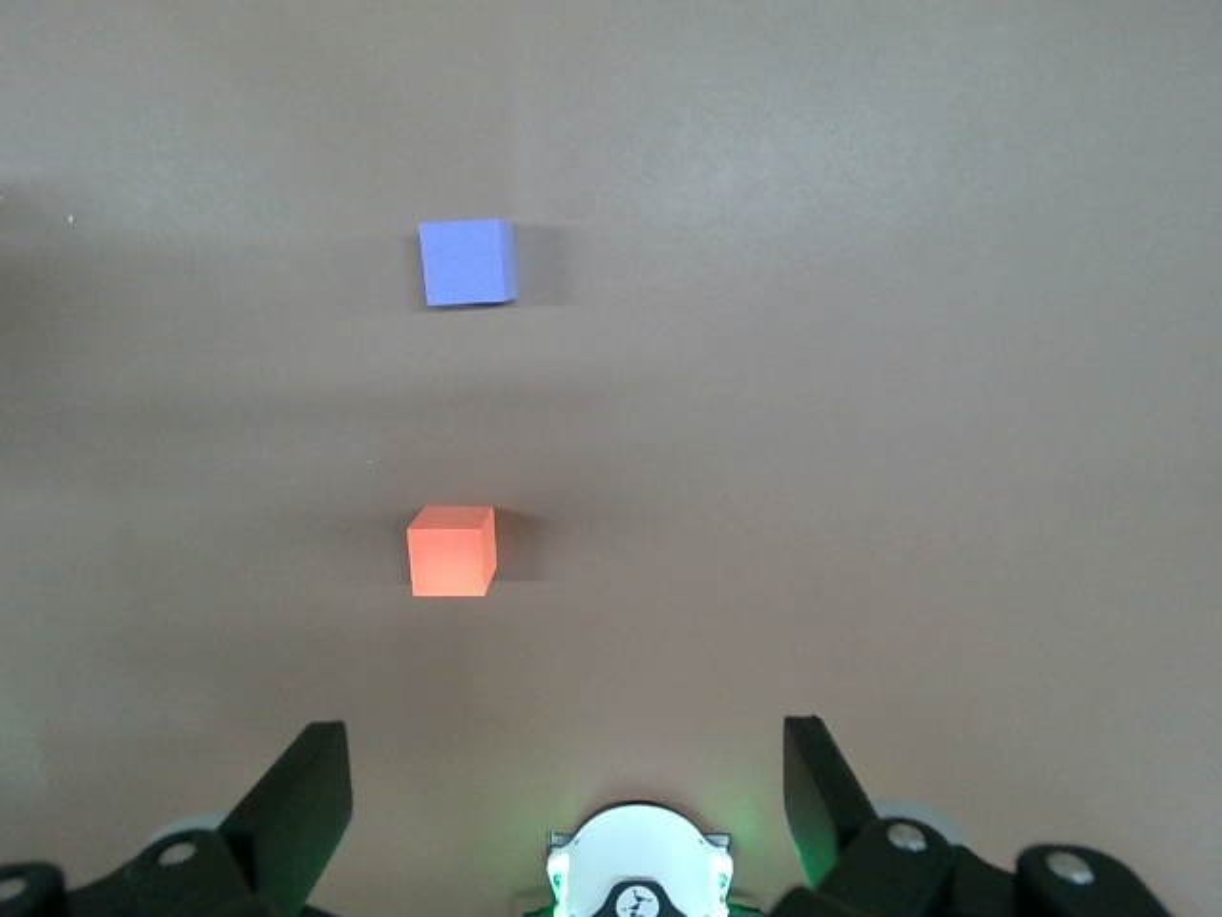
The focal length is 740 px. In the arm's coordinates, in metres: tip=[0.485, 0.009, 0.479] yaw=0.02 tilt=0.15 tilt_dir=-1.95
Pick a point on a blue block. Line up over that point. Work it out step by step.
Blue block: pixel (468, 256)
Spot straight below the gripper: (629, 390)
Offset right in the image: about -0.117 m
Offset up in the image: about 0.110 m
Image right, in the arm's axes = (cos(yaw), sin(yaw)) = (cos(0.02), sin(0.02)) = (1.000, 0.020)
Image up, in the arm's axes = (-sin(yaw), cos(yaw)) = (-0.020, 1.000)
Move = offset right * image right + offset up * image up = -0.117 * (1.000, 0.020) + 0.110 * (-0.020, 1.000) = (-0.119, 0.108) m
Goal = tip + move = (0.485, 0.009) + (-0.119, 0.108) = (0.366, 0.117) m
Distance to move = sqrt((-0.119)^2 + 0.108^2) = 0.161 m
Already lined up (within 0.02 m)? 0.161 >= 0.02, so no
